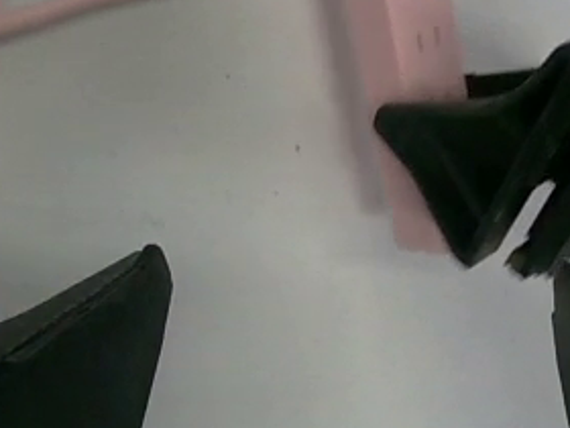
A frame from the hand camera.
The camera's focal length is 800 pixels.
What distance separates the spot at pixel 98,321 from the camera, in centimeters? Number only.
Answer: 12.0
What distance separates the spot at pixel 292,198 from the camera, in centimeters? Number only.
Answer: 37.1
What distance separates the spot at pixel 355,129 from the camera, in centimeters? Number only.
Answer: 38.8
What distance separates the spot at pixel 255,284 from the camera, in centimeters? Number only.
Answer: 36.5
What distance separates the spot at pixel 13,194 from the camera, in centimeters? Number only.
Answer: 30.0
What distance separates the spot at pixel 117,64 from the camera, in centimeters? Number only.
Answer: 31.6
